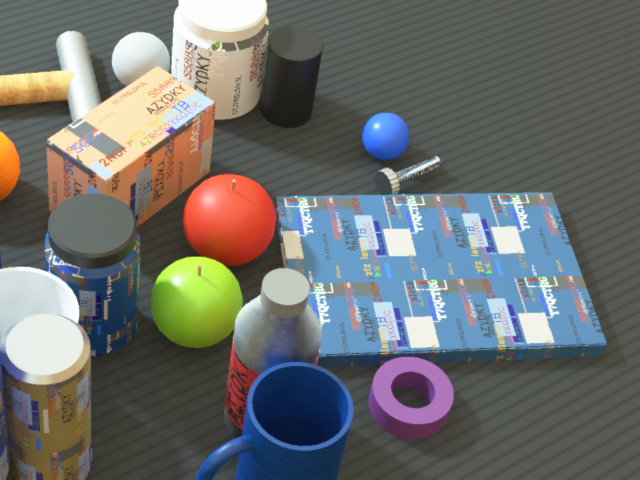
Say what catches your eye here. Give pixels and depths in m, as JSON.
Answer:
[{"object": "can", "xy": [47, 398], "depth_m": 0.750}, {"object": "cylinder", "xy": [291, 76], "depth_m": 1.062}]

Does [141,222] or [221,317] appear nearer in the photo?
[221,317]

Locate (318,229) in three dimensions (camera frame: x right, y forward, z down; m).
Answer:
(-0.001, 1.009, -0.008)

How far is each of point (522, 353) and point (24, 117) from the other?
45.7 centimetres

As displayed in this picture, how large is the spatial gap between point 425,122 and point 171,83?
24.6 centimetres

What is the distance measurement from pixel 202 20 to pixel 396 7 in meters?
0.276

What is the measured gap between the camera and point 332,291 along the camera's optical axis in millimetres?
968

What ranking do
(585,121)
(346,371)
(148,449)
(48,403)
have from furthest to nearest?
(585,121) > (346,371) > (148,449) > (48,403)

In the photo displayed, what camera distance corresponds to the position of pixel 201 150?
3.361 ft

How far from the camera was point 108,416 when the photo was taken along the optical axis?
88.5 cm

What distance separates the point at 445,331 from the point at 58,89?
1.273 ft

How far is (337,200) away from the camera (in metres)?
1.033

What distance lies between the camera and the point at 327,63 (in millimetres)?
1171

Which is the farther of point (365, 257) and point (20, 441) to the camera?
point (365, 257)

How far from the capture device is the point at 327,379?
807mm

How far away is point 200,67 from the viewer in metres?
1.053

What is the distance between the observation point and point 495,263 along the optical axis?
39.72 inches

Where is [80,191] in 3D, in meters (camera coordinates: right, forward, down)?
(-0.180, 0.959, -0.036)
